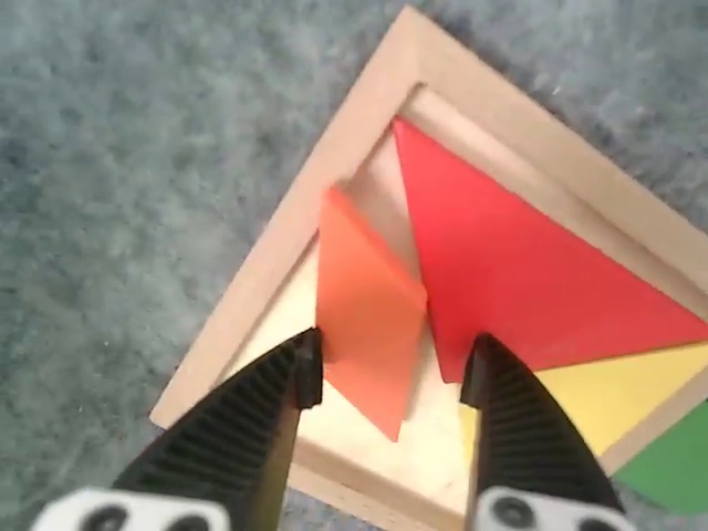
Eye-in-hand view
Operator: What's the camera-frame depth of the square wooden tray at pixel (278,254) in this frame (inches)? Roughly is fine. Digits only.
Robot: 5
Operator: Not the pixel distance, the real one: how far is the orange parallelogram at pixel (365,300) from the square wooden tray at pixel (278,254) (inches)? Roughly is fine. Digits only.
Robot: 1
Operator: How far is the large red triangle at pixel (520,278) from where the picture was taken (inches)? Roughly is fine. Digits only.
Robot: 5
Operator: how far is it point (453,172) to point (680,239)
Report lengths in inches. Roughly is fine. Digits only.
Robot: 2
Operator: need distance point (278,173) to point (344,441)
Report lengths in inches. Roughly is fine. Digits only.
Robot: 3
